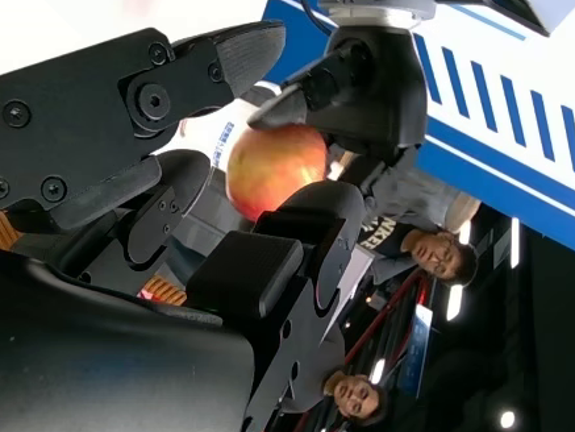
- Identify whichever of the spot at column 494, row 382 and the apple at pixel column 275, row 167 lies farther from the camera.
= spot at column 494, row 382
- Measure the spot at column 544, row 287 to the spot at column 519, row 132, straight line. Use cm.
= 351.0
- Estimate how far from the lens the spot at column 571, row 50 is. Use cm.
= 98.7
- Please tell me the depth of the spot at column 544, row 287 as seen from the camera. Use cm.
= 420.9
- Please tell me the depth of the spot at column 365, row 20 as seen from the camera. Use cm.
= 33.3
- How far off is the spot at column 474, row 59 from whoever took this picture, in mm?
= 1077
